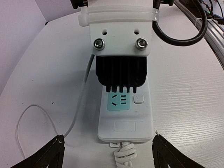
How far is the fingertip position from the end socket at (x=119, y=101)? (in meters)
0.092
